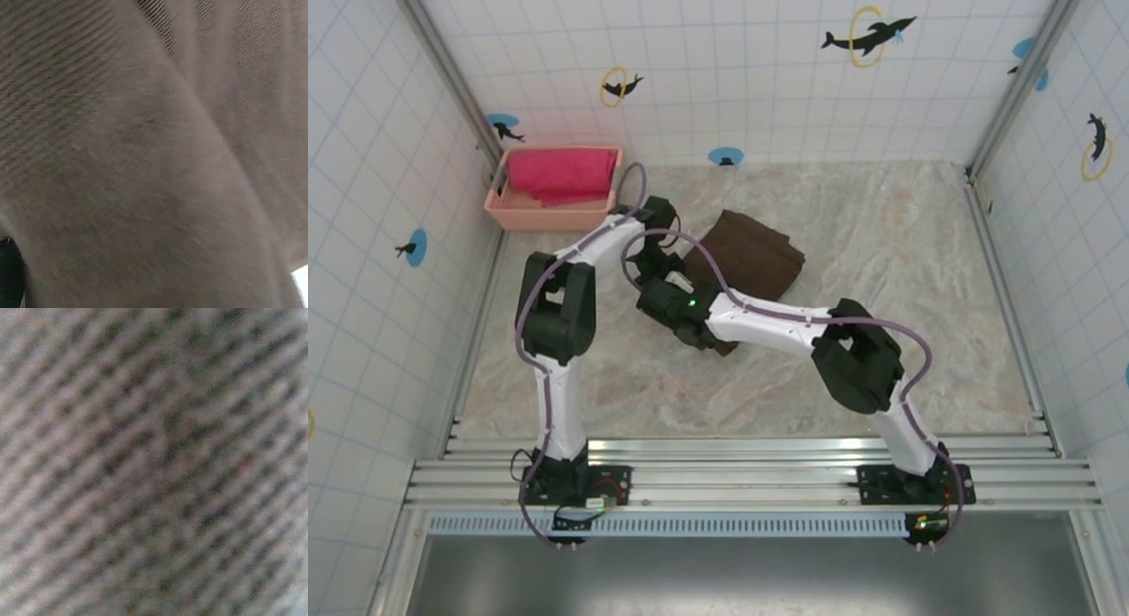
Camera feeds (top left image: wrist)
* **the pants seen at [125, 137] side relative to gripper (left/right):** left
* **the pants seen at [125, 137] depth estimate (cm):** 7.5
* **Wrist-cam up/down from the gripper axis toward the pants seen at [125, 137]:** up
